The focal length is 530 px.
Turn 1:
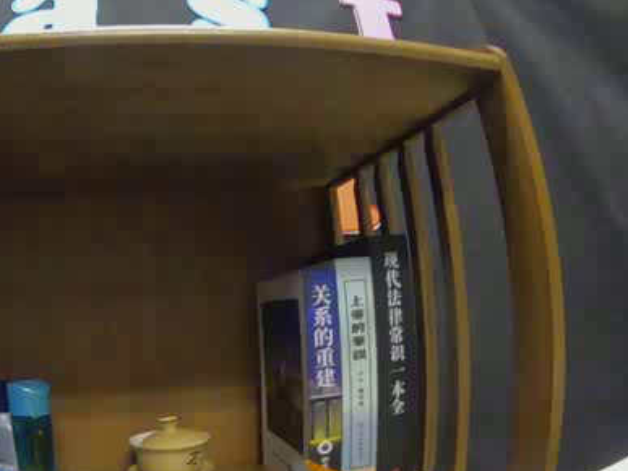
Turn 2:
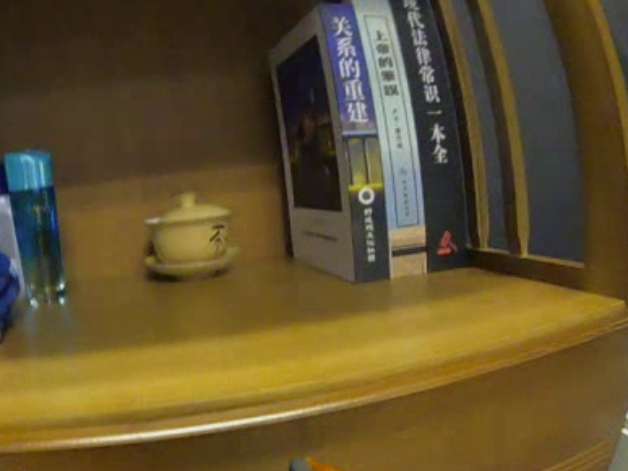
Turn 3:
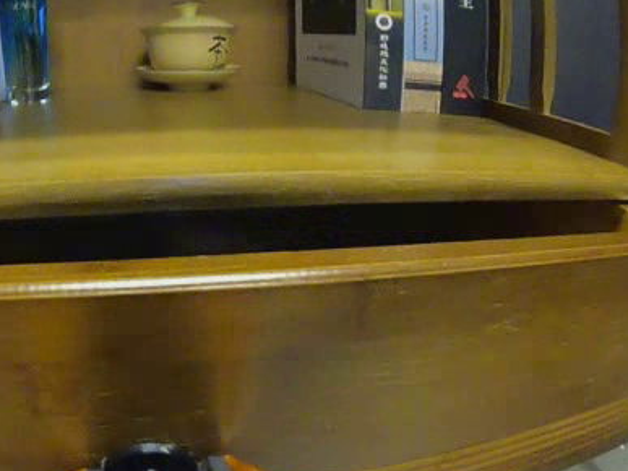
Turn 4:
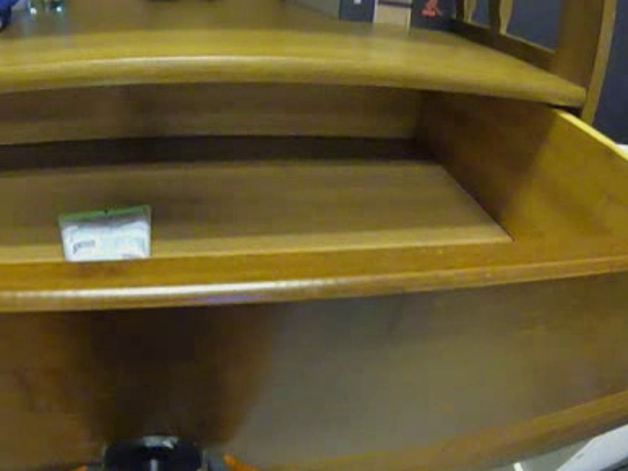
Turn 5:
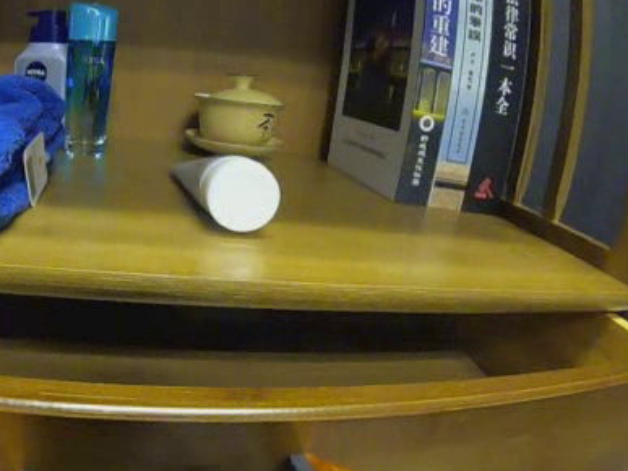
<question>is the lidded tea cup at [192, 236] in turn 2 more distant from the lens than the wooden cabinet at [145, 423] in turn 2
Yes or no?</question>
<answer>yes</answer>
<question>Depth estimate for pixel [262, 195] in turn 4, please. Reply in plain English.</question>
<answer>36.9 centimetres.</answer>
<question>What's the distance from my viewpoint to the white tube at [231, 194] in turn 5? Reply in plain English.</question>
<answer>The depth is 26.2 centimetres.</answer>
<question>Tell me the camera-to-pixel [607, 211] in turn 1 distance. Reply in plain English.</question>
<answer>About 112.7 centimetres.</answer>
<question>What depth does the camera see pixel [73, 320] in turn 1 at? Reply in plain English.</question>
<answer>Around 55.4 centimetres.</answer>
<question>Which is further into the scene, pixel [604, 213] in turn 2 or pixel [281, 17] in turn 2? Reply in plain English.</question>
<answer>Pixel [281, 17] in turn 2 is further away.</answer>
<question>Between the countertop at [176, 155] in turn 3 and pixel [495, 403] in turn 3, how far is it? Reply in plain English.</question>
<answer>Straight line: 16.4 centimetres.</answer>
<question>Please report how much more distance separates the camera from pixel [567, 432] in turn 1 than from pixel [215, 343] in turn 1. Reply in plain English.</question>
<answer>By about 45.8 centimetres.</answer>
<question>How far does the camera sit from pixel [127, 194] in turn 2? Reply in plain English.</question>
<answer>About 53.4 centimetres from the camera.</answer>
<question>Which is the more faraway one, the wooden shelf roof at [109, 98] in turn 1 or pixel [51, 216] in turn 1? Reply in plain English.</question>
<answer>I think pixel [51, 216] in turn 1.</answer>
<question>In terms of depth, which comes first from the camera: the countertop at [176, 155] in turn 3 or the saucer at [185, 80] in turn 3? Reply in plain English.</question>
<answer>Pretty sure it's the countertop.</answer>
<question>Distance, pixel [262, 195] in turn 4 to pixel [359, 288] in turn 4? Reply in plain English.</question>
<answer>Estimated: 25.5 centimetres.</answer>
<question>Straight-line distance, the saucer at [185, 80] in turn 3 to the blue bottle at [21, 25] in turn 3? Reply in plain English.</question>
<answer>About 14.6 centimetres apart.</answer>
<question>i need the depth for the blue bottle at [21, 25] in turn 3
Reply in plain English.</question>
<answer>That's 34.3 centimetres.</answer>
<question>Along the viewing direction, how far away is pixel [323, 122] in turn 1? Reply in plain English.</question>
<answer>Close to 45.5 centimetres.</answer>
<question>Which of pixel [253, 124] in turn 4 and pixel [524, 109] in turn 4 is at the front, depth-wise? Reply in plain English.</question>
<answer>Pixel [524, 109] in turn 4 is closer to the camera.</answer>
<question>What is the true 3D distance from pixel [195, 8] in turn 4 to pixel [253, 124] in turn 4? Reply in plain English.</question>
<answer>Just about 12.4 centimetres.</answer>
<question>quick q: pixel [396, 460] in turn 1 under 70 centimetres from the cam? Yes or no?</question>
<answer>yes</answer>
